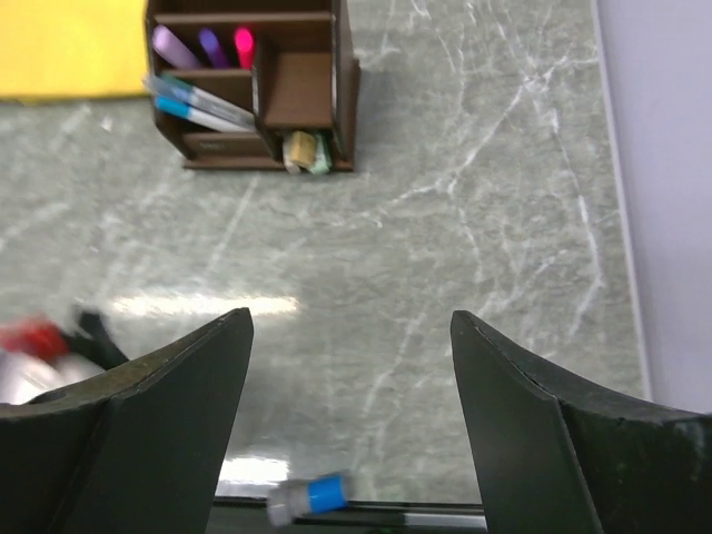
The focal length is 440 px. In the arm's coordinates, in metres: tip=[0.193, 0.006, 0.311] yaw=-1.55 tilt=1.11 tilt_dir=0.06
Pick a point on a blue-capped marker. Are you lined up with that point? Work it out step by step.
Blue-capped marker: at (295, 500)
Going straight down, the gripper lands at: (388, 352)
Gap right in the picture ≈ -0.086 m
Gap up in the picture ≈ -0.134 m
Picture right, in the arm's axes = (cos(yaw), sin(yaw)) = (cos(-1.55), sin(-1.55)) = (0.021, -1.000)
Picture up, in the arm's axes = (-sin(yaw), cos(yaw)) = (1.000, 0.021)
Move = gap right × picture right + gap up × picture up = -0.086 × (0.021, -1.000) + (-0.134) × (1.000, 0.021) = (-0.136, 0.083) m
Goal = tip + move = (0.193, 0.006) + (-0.136, 0.083) = (0.057, 0.089) m
Length of the move = √((-0.136)² + 0.083²) = 0.159 m
Lined up (within 0.02 m)? 0.159 ≥ 0.02, so no
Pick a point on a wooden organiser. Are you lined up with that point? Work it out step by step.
Wooden organiser: at (300, 86)
Going straight down, the gripper lands at: (388, 352)
Gap right in the picture ≈ -0.080 m
Gap up in the picture ≈ 0.255 m
Picture right, in the arm's axes = (cos(yaw), sin(yaw)) = (cos(-1.55), sin(-1.55)) = (0.021, -1.000)
Picture up, in the arm's axes = (-sin(yaw), cos(yaw)) = (1.000, 0.021)
Move = gap right × picture right + gap up × picture up = -0.080 × (0.021, -1.000) + 0.255 × (1.000, 0.021) = (0.253, 0.085) m
Goal = tip + move = (0.193, 0.006) + (0.253, 0.085) = (0.446, 0.091) m
Length of the move = √(0.253² + 0.085²) = 0.267 m
Lined up (within 0.02 m)? 0.267 ≥ 0.02, so no
